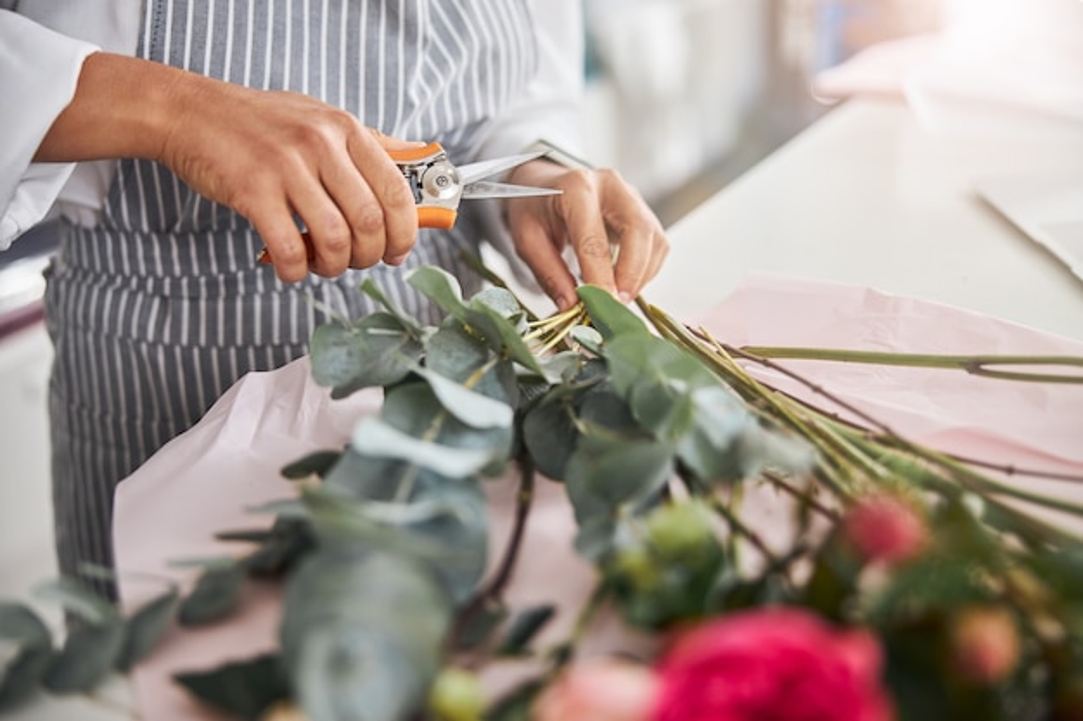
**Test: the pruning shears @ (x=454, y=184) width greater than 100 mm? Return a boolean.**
False

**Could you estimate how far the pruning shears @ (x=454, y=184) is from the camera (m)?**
0.921 m

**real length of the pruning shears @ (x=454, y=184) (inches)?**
6.7 in

